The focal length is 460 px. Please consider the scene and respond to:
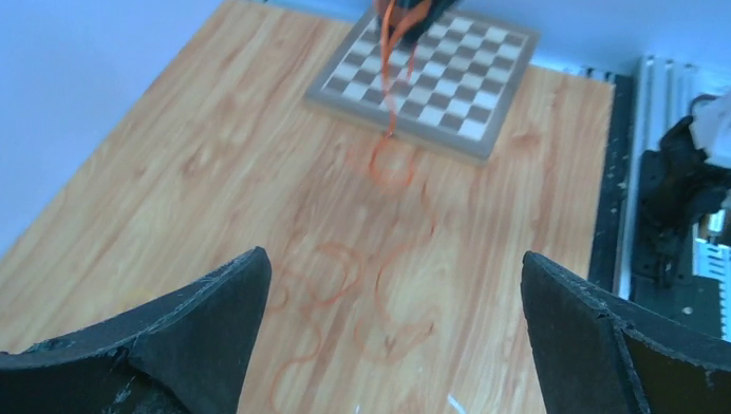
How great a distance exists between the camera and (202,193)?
2.099ft

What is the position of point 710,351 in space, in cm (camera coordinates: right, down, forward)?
(5.7, 2.4, 7.1)

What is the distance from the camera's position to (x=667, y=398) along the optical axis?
0.066m

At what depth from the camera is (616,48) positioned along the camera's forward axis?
2.438ft

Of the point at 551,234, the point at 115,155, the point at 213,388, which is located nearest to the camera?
the point at 213,388

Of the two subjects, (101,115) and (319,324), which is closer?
(319,324)

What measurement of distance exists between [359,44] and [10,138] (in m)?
0.485

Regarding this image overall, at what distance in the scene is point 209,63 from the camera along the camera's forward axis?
2.538ft

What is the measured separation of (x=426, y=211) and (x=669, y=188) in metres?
0.292

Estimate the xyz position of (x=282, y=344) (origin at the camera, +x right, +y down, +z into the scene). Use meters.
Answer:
(-0.093, 0.157, 0.526)

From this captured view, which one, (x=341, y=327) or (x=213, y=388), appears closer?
(x=213, y=388)

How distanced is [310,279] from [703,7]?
69.2 cm

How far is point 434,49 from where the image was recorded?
73.1 centimetres

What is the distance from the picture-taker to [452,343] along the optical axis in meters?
0.513

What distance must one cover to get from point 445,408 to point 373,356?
0.095 meters

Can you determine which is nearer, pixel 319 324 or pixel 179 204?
pixel 319 324

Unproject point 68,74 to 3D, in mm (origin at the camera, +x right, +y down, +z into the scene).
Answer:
(-387, -173, 617)

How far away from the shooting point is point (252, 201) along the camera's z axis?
2.061 ft

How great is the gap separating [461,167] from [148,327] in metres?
0.585

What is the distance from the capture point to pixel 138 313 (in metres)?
0.095

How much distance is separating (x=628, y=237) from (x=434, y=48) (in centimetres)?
40.8

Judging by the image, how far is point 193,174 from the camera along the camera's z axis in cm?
65.6

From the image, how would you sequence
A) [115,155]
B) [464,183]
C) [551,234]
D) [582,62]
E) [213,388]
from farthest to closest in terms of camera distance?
[582,62], [115,155], [464,183], [551,234], [213,388]
